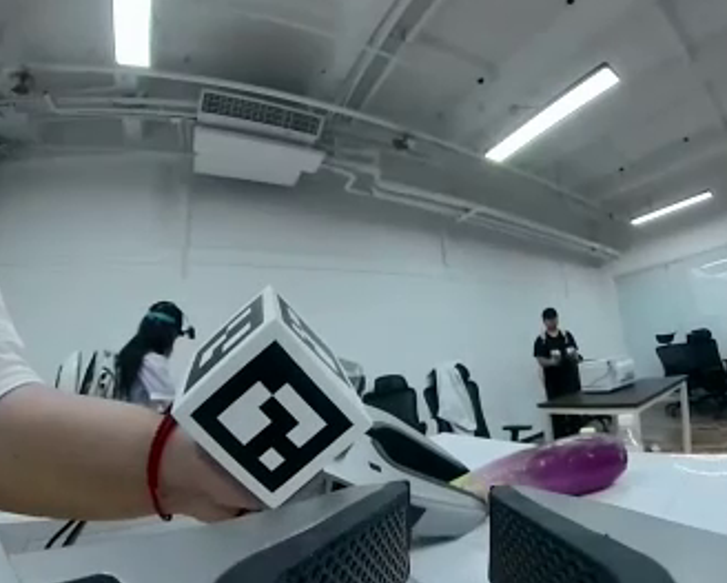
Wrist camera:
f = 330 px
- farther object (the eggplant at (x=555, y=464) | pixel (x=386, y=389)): pixel (x=386, y=389)
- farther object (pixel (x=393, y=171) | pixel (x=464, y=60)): pixel (x=393, y=171)
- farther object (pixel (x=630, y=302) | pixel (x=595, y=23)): pixel (x=630, y=302)
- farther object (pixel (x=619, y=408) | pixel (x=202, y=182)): pixel (x=202, y=182)
